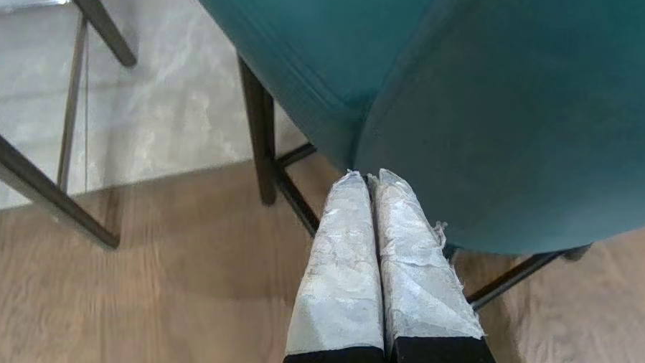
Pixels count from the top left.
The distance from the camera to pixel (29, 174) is 24.8 inches.
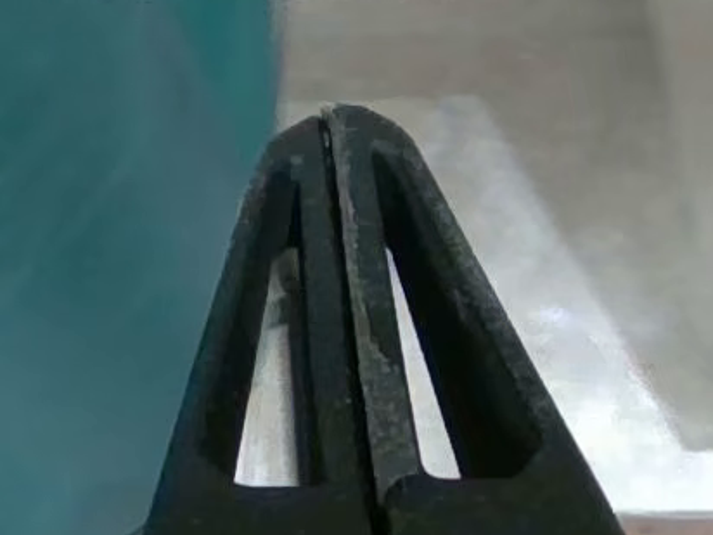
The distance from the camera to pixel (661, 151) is 42.8 inches.
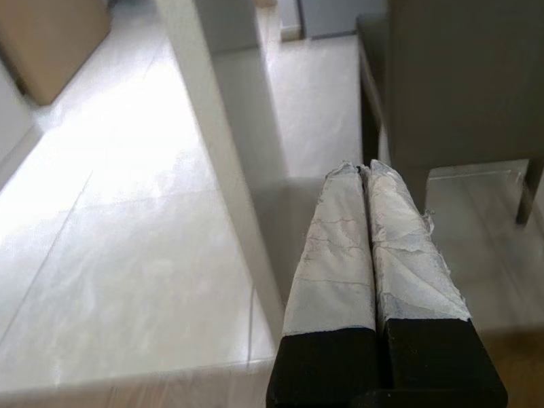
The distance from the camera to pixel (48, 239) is 56.6 inches.
